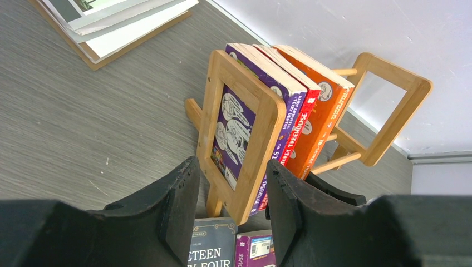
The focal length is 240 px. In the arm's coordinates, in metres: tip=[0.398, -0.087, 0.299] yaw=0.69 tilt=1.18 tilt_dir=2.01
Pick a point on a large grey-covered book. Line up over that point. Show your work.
Large grey-covered book: at (215, 230)
Where the gripper would land: (141, 181)
Offset right in the image ≈ 0.110 m
Offset up in the image ≈ -0.077 m
Image right, in the arm's axes = (cos(yaw), sin(yaw)) = (cos(0.69), sin(0.69)) = (0.771, 0.637)
Image up, in the arm's axes = (-sin(yaw), cos(yaw)) = (-0.637, 0.771)
Move = offset right · image right + offset up · image up = 0.110 · (0.771, 0.637) + (-0.077) · (-0.637, 0.771) = (0.134, 0.011) m
New position = tip + move = (0.398, -0.087) + (0.134, 0.011) = (0.532, -0.076) m
Length of the move = √(0.134² + 0.011²) = 0.134 m
Lined up before the move (within 0.02 m)? 0.134 ≥ 0.02, so no
